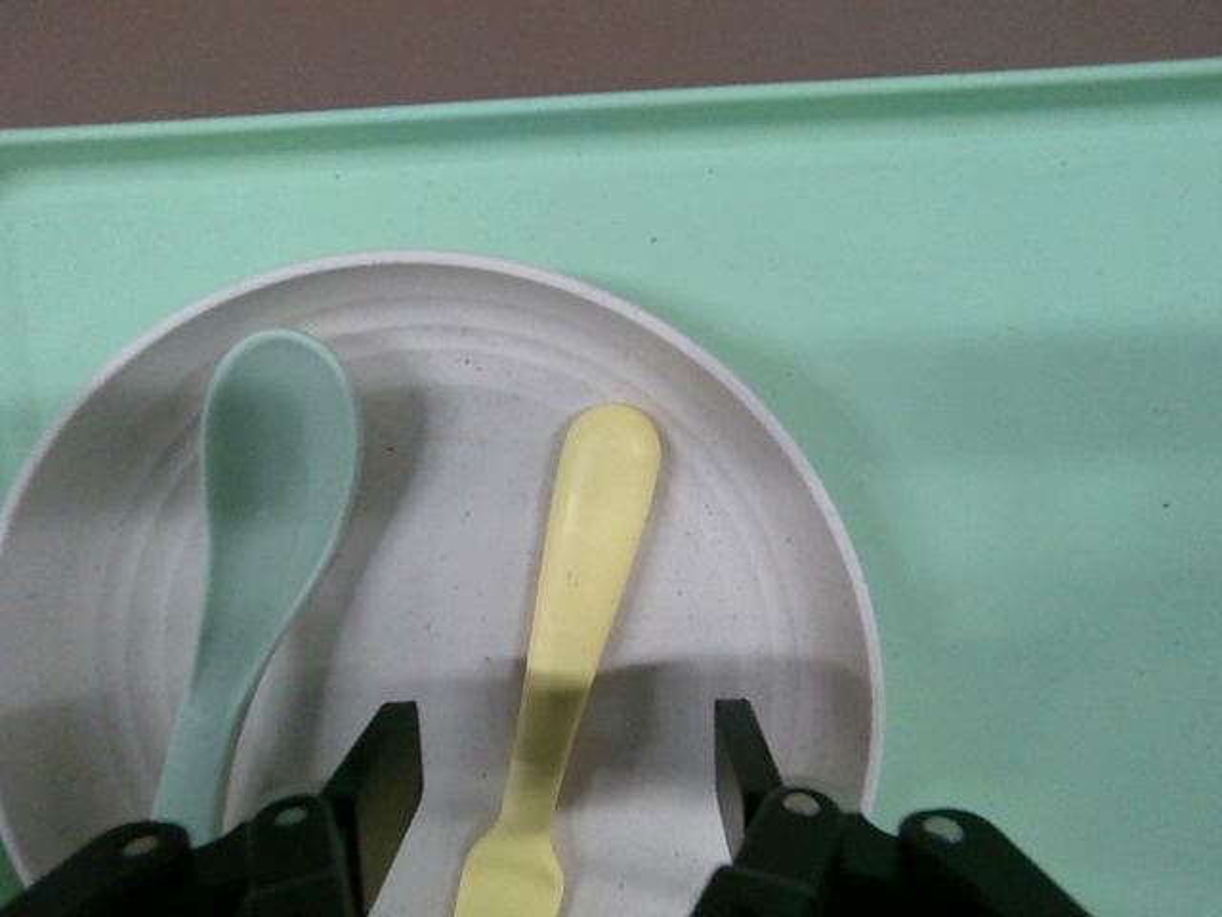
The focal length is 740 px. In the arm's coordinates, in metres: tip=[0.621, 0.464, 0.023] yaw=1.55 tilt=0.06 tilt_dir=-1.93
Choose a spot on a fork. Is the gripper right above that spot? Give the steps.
Fork: pixel (571, 631)
Where the gripper would land: (571, 713)
Error right in the image ≈ 0.001 m
Error up in the image ≈ 0.020 m
Image right, in the arm's axes = (cos(yaw), sin(yaw)) = (cos(1.55), sin(1.55)) = (0.021, 1.000)
Image up, in the arm's axes = (-sin(yaw), cos(yaw)) = (-1.000, 0.021)
Move = error right × image right + error up × image up = 0.001 × (0.021, 1.000) + 0.020 × (-1.000, 0.021) = (-0.020, 0.001) m
Target = tip + move = (0.621, 0.464) + (-0.020, 0.001) = (0.601, 0.465) m
Distance to move = √((-0.020)² + 0.001²) = 0.02002 m
Lined up (within 0.02 m)? 0.02002 ≥ 0.02, so no
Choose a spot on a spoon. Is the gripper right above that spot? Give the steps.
Spoon: pixel (258, 535)
Where the gripper would land: (571, 713)
Error right in the image ≈ -0.070 m
Error up in the image ≈ 0.044 m
Image right, in the arm's axes = (cos(yaw), sin(yaw)) = (cos(1.55), sin(1.55)) = (0.021, 1.000)
Image up, in the arm's axes = (-sin(yaw), cos(yaw)) = (-1.000, 0.021)
Move = error right × image right + error up × image up = -0.070 × (0.021, 1.000) + 0.044 × (-1.000, 0.021) = (-0.045, -0.069) m
Target = tip + move = (0.621, 0.464) + (-0.045, -0.069) = (0.576, 0.395) m
Distance to move = √((-0.045)² + (-0.069)²) = 0.082 m
Lined up (within 0.02 m)? 0.082 ≥ 0.02, so no
